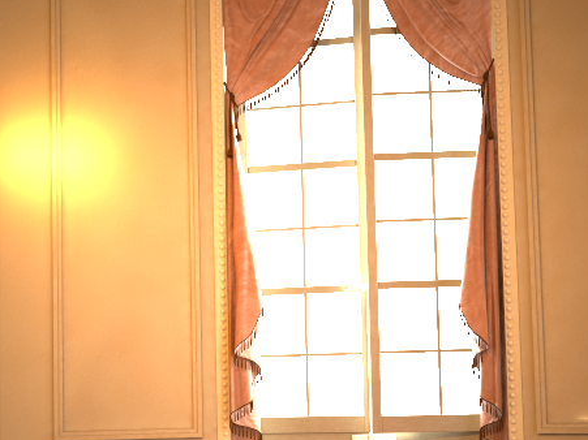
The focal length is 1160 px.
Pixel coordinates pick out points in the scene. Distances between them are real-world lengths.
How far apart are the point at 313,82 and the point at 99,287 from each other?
1480 mm

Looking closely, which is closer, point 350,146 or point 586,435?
point 586,435

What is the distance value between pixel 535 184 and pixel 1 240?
248 cm

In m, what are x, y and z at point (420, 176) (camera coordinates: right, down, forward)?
(0.61, -0.21, 5.59)

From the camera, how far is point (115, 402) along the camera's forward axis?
544 centimetres

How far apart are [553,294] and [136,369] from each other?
1.97 m

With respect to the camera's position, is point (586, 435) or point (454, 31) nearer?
point (586, 435)

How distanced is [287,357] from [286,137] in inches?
43.5

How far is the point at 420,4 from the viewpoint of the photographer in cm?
554

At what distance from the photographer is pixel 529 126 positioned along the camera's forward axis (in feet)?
17.2

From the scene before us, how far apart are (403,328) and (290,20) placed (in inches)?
62.5

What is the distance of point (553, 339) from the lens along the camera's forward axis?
5104mm

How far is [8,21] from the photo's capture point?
18.4ft

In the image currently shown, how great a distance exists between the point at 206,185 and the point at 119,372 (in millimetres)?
995

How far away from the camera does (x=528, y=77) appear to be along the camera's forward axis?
528 centimetres

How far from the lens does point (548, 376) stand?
5.10m

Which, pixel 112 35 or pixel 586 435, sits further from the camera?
pixel 112 35

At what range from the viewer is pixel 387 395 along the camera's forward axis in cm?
546

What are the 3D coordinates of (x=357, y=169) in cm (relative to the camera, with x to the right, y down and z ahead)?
(31, -24, 572)

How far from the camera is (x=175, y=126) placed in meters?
5.65

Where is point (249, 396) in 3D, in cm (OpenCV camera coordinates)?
(-21, 83, 540)
